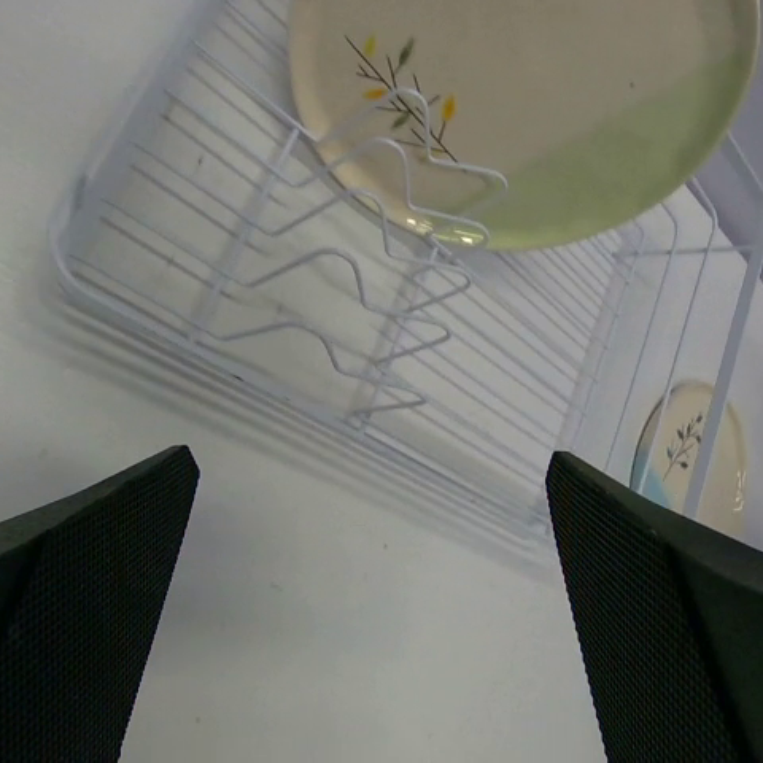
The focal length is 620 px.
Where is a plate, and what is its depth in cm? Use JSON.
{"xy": [596, 102], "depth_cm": 29.4}
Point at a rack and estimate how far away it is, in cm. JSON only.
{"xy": [209, 237], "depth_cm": 32.1}
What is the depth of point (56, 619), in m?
0.090
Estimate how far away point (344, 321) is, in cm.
37.2
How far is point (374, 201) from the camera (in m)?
0.364
